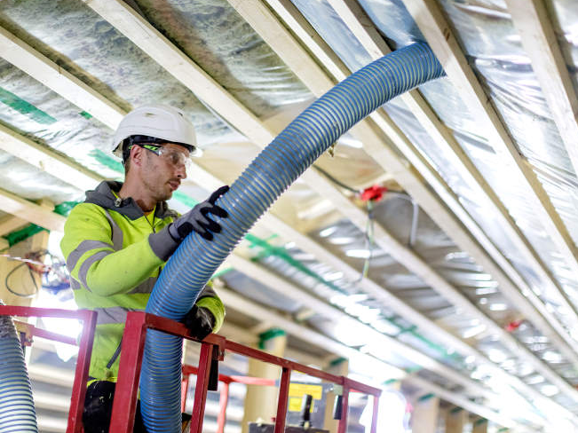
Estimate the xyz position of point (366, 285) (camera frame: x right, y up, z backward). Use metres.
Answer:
(0.59, -0.53, -5.88)

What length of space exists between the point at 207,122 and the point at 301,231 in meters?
1.41

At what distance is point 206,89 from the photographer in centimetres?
352

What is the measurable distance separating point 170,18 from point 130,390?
76.3 inches

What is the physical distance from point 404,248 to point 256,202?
343 cm

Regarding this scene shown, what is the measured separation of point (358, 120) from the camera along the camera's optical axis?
2.39m

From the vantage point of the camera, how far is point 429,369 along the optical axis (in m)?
8.83

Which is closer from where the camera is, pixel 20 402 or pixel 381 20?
pixel 20 402

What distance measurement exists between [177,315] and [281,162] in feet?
1.65

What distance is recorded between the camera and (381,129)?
3912 mm

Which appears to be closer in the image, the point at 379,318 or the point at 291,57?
the point at 291,57

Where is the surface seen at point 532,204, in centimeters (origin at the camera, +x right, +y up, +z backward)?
(115, 6, -365)

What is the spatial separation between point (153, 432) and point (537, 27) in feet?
4.95

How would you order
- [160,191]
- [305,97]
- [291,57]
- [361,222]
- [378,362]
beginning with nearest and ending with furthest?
[160,191], [291,57], [305,97], [361,222], [378,362]

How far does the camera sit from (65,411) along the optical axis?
5756mm

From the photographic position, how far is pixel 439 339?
7.34 meters

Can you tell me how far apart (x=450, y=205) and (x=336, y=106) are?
2.15 meters

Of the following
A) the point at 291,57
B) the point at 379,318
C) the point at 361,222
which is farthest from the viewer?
the point at 379,318

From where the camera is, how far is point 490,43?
8.06 feet

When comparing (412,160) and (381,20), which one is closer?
(381,20)

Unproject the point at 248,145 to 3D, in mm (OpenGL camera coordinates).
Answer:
(-235, 405, -4408)

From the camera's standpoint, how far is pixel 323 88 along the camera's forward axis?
11.1ft

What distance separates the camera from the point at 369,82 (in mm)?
2405
